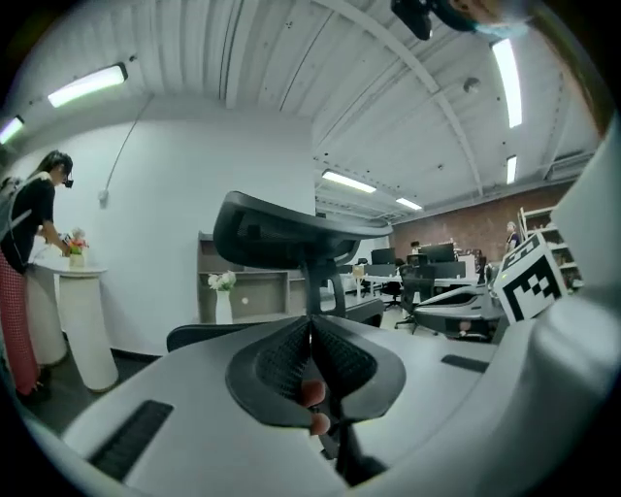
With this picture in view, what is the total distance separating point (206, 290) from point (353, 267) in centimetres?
333.2

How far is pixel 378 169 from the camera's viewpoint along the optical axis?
2.638 meters

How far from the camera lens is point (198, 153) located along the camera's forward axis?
3.066 ft

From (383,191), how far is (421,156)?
49.93 inches

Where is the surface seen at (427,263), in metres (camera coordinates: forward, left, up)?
(1.680, -1.583, -0.219)

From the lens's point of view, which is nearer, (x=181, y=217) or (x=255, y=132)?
(x=181, y=217)

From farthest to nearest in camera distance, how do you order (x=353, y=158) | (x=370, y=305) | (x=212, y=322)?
(x=353, y=158) → (x=212, y=322) → (x=370, y=305)

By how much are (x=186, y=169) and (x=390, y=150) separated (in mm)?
2847

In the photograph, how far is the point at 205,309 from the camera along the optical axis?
81.0cm

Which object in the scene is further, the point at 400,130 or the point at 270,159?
the point at 400,130

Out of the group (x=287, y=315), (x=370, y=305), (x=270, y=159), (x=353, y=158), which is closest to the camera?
(x=370, y=305)

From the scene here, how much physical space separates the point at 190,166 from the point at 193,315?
1.144 m

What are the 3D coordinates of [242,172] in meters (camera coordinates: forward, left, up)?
(1.110, 0.590, 0.647)

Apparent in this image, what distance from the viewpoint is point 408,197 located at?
3.836 m

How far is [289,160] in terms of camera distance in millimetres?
1343

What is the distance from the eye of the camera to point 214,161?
1003 mm

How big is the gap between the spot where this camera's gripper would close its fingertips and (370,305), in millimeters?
281

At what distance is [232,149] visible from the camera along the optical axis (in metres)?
1.079

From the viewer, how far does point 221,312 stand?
74.8 cm

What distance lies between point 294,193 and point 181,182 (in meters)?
0.965

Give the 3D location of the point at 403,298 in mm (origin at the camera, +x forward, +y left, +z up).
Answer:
(1906, -1372, -761)

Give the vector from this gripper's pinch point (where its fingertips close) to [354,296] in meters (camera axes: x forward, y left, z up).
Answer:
(4.073, -1.307, -1.426)

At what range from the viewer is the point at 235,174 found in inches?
42.55

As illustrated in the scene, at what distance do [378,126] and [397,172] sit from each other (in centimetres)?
139.3

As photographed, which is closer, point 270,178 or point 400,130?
point 270,178

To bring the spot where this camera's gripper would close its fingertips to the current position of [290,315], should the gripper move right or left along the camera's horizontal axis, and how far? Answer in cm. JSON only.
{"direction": "left", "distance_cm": 16.0}

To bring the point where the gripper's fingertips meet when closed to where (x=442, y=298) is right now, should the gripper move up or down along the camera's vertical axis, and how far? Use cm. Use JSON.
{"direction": "down", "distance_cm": 2.9}
